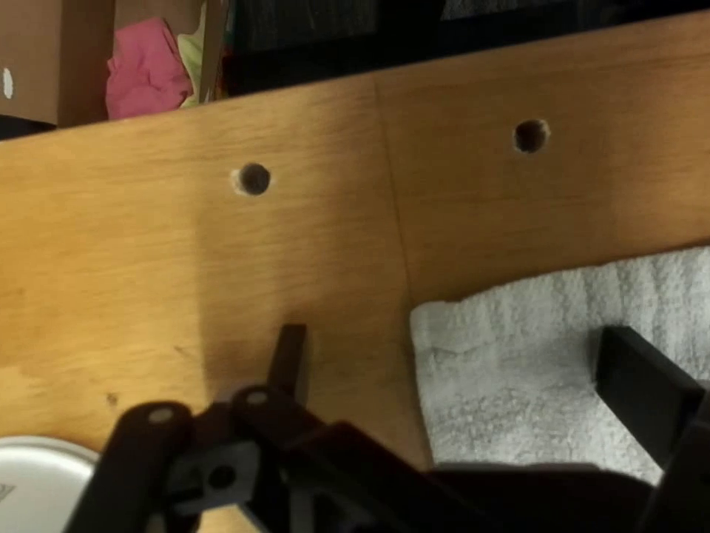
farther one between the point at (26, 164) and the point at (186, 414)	The point at (26, 164)
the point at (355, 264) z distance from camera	16.4 cm
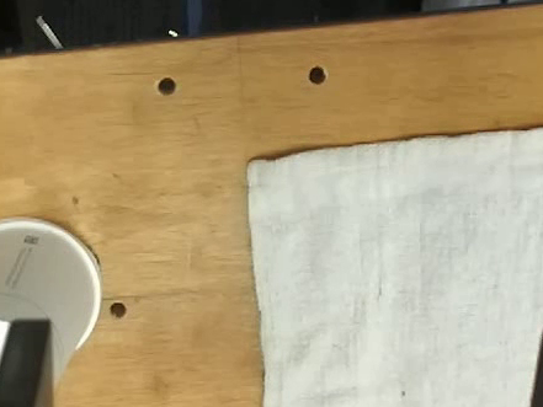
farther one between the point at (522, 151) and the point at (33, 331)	The point at (522, 151)
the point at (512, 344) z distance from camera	54.4 cm
